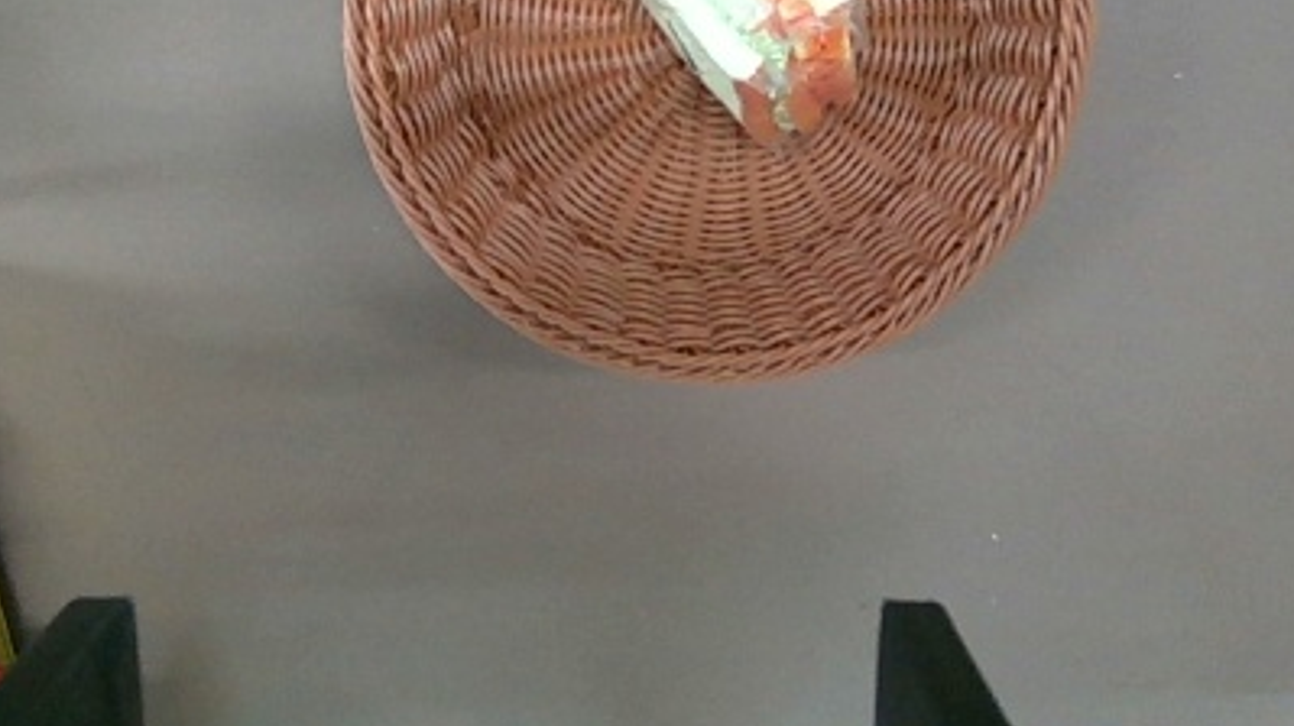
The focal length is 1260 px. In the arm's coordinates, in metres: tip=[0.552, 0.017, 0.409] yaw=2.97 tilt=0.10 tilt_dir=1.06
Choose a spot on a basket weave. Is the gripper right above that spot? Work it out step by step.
Basket weave: at (549, 150)
Spot straight below the gripper: (608, 106)
Error right in the picture ≈ -0.026 m
Error up in the picture ≈ -0.020 m
Picture right, in the arm's axes = (cos(yaw), sin(yaw)) = (cos(2.97), sin(2.97)) = (-0.985, 0.171)
Picture up, in the arm's axes = (-sin(yaw), cos(yaw)) = (-0.171, -0.985)
Move = error right · picture right + error up · picture up = -0.026 · (-0.985, 0.171) + (-0.020) · (-0.171, -0.985) = (0.029, 0.015) m
Goal = tip + move = (0.552, 0.017) + (0.029, 0.015) = (0.581, 0.032) m
Length of the move = √(0.029² + 0.015²) = 0.033 m
Lined up (within 0.02 m)? 0.033 ≥ 0.02, so no
